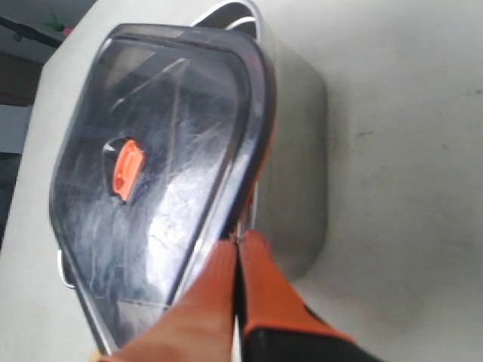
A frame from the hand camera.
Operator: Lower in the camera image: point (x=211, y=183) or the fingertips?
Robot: The fingertips
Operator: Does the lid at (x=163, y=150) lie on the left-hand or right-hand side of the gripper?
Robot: left
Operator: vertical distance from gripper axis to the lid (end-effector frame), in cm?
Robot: up 2.1
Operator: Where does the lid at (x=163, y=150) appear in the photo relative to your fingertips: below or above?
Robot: Above
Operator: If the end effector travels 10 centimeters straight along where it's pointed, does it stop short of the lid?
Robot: No
